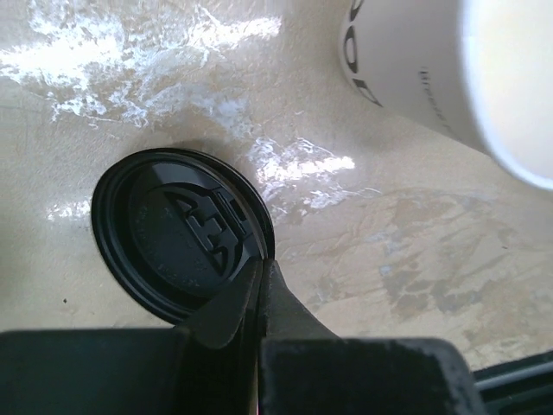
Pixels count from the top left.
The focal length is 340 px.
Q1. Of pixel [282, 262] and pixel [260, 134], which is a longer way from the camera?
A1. pixel [282, 262]

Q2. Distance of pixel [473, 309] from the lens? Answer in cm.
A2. 25.6 cm

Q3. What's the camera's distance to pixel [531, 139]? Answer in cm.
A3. 8.0 cm

